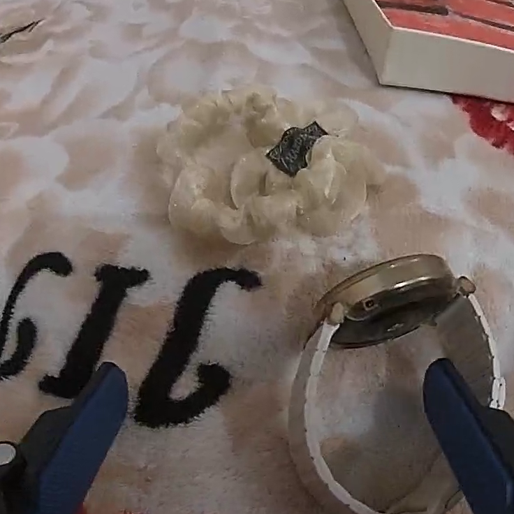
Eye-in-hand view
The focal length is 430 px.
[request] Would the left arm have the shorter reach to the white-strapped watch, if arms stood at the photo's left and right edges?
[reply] no
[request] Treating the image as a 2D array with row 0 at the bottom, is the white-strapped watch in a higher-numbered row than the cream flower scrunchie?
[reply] no
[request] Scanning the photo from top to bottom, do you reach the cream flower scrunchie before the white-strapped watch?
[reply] yes
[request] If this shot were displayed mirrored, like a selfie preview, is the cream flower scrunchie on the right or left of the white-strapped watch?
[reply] right
